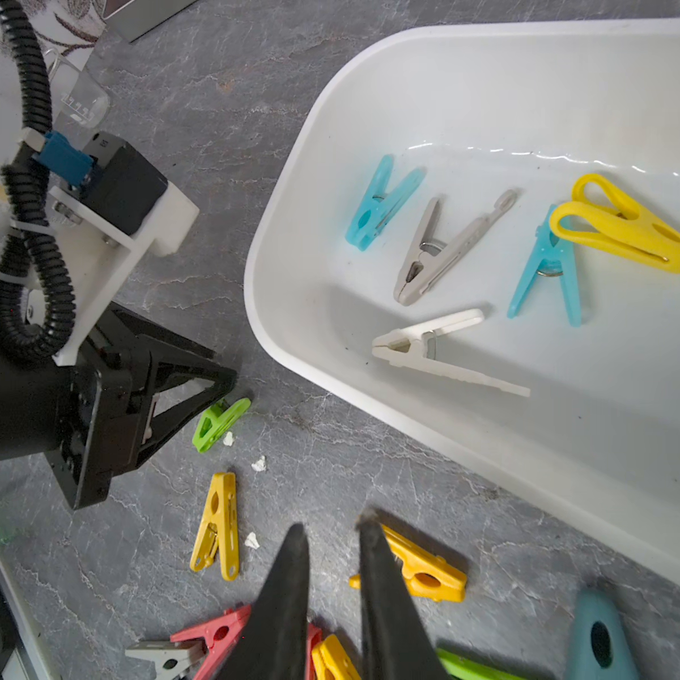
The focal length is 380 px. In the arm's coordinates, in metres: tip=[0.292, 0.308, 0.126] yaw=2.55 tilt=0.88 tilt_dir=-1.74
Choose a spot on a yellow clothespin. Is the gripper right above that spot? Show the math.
Yellow clothespin: pixel (421, 574)
Spot straight below the gripper: (429, 507)
Offset right in the picture ≈ -0.005 m
Offset up in the picture ≈ -0.027 m
Picture right, in the arm's axes = (cos(yaw), sin(yaw)) = (cos(2.55), sin(2.55)) = (-0.830, 0.558)
Picture up, in the arm's axes = (-sin(yaw), cos(yaw)) = (-0.558, -0.830)
Move = offset right × picture right + offset up × picture up = -0.005 × (-0.830, 0.558) + (-0.027) × (-0.558, -0.830) = (0.019, 0.020) m
Target = tip + move = (0.292, 0.308) + (0.019, 0.020) = (0.311, 0.328) m
Length of the move = √(0.019² + 0.020²) = 0.028 m
Lined up (within 0.02 m)? 0.028 ≥ 0.02, so no
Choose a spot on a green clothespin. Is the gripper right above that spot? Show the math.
Green clothespin: pixel (220, 423)
Spot straight below the gripper: (429, 507)
Offset right in the picture ≈ -0.128 m
Offset up in the picture ≈ 0.042 m
Picture right, in the arm's axes = (cos(yaw), sin(yaw)) = (cos(2.55), sin(2.55)) = (-0.830, 0.558)
Picture up, in the arm's axes = (-sin(yaw), cos(yaw)) = (-0.558, -0.830)
Move = offset right × picture right + offset up × picture up = -0.128 × (-0.830, 0.558) + 0.042 × (-0.558, -0.830) = (0.083, -0.106) m
Target = tip + move = (0.292, 0.308) + (0.083, -0.106) = (0.375, 0.202) m
Length of the move = √(0.083² + (-0.106)²) = 0.135 m
Lined up (within 0.02 m)? 0.135 ≥ 0.02, so no
